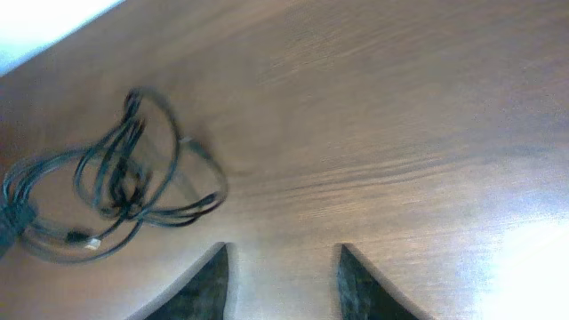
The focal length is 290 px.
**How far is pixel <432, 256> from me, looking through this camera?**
13.9 in from the camera.

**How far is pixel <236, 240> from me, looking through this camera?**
17.7 in from the camera.

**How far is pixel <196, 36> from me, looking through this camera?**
18.1 in from the camera.

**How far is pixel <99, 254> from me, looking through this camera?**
22.0 in from the camera.

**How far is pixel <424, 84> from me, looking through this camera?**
13.8 in from the camera.

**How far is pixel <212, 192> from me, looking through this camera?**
18.2 in from the camera.

